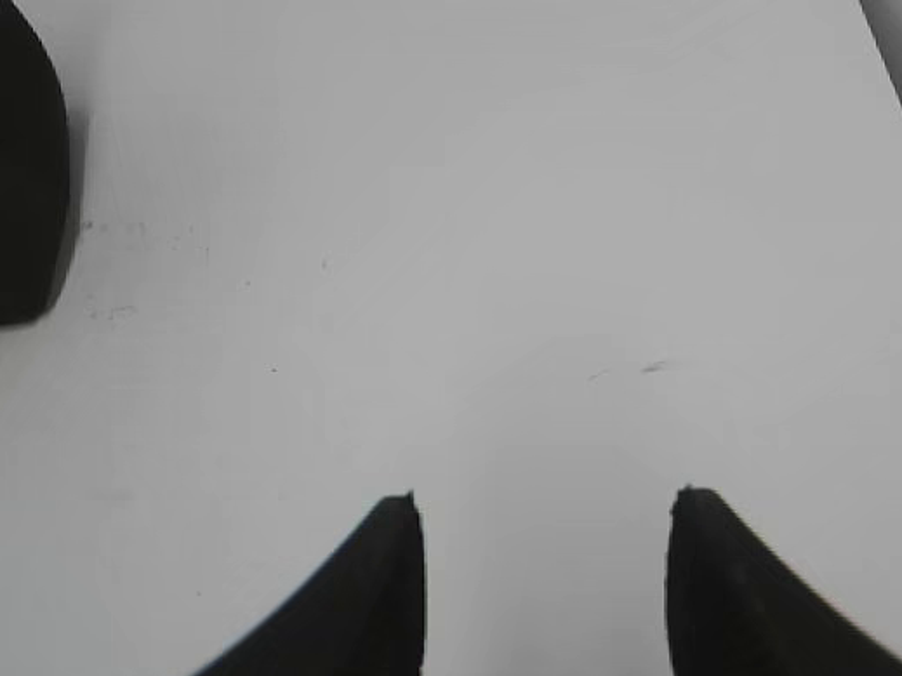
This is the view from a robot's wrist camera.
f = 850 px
Check the distance from my fingertips to the bag @ (26, 172). [centimeters] No need to be exact. Answer in JSON.
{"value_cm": 35}
